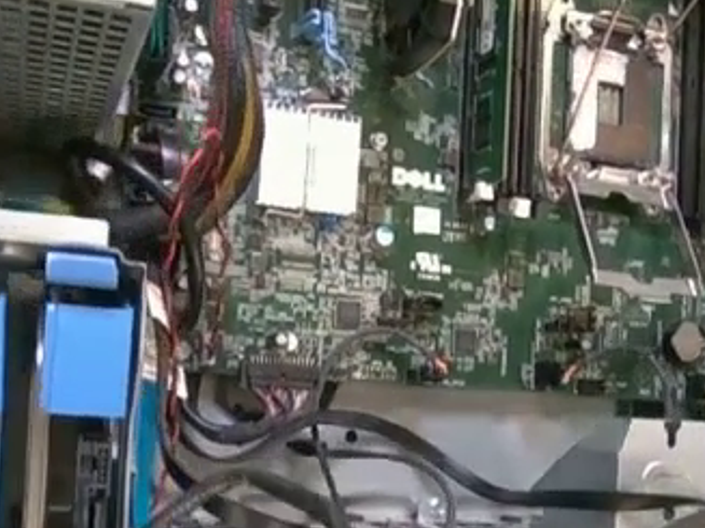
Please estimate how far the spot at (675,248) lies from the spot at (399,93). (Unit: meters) approximately 0.165 meters
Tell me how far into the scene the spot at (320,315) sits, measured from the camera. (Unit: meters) approximately 0.367 meters
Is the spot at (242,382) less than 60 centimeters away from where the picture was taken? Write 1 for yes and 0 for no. 1
